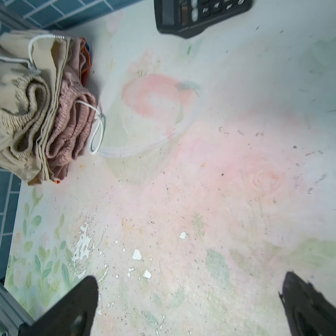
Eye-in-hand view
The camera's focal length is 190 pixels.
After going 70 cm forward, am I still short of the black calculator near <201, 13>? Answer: No.
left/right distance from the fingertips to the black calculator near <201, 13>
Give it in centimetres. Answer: Just about 2.6 cm right.
